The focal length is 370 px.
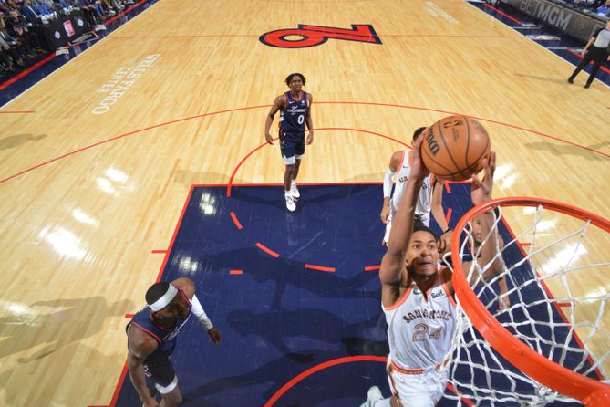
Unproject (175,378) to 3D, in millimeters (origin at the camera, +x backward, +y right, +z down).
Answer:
(-3009, -1028, 1390)

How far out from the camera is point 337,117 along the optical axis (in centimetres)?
777

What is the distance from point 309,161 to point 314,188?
853mm

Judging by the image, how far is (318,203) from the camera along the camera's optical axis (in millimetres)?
5532

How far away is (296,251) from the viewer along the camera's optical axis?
15.8ft

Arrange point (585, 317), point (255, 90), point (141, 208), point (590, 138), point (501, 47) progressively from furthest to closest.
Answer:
point (501, 47)
point (255, 90)
point (590, 138)
point (141, 208)
point (585, 317)

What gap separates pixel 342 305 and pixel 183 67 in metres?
8.48

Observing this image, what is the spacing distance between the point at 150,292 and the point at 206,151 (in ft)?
14.8

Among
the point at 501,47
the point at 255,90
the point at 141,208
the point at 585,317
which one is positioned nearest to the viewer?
the point at 585,317

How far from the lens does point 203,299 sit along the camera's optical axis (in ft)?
14.1

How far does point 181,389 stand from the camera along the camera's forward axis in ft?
11.5

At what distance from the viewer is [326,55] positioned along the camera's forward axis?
10.8 meters

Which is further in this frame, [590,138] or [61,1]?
[61,1]

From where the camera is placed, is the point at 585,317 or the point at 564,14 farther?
the point at 564,14

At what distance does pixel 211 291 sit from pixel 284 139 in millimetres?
2167

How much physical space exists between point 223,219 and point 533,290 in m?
4.06

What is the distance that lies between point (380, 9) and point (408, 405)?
15.9 metres

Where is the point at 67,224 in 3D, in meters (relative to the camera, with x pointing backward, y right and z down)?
(-5.36, -3.35, 0.29)

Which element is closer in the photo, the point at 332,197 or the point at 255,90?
the point at 332,197

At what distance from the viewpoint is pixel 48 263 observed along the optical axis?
15.8 ft

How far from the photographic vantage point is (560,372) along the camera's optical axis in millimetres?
1458

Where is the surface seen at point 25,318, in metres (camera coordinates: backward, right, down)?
(-4.21, -3.08, 1.27)

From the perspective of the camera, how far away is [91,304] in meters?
4.33
